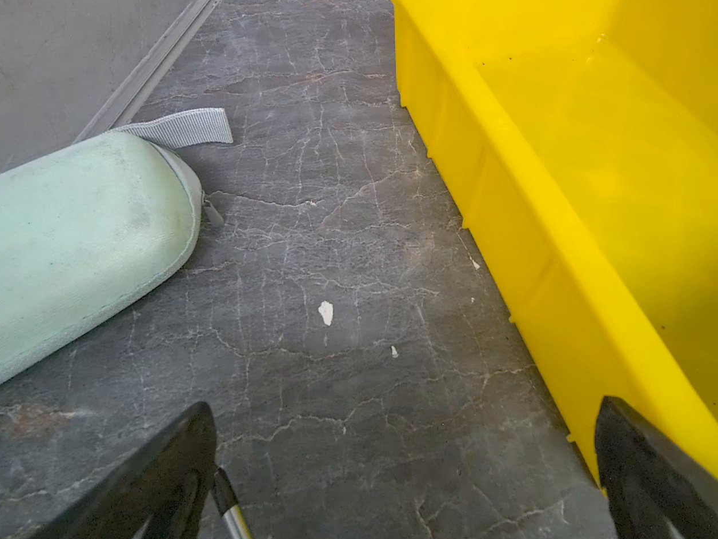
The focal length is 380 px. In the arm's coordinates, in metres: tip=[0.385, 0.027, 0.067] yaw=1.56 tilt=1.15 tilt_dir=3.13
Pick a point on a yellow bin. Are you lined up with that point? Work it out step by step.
Yellow bin: at (690, 144)
Spot straight below the gripper: (403, 472)
Offset right in the image ≈ 0.165 m
Offset up in the image ≈ 0.146 m
Image right, in the arm's axes = (cos(yaw), sin(yaw)) = (cos(1.56), sin(1.56)) = (0.011, 1.000)
Image up, in the arm's axes = (-sin(yaw), cos(yaw)) = (-1.000, 0.011)
Move = offset right * image right + offset up * image up = 0.165 * (0.011, 1.000) + 0.146 * (-1.000, 0.011) = (-0.144, 0.167) m
Target = tip + move = (0.385, 0.027) + (-0.144, 0.167) = (0.241, 0.194) m
Distance to move = sqrt((-0.144)^2 + 0.167^2) = 0.221 m
Lined up (within 0.02 m)? 0.221 >= 0.02, so no
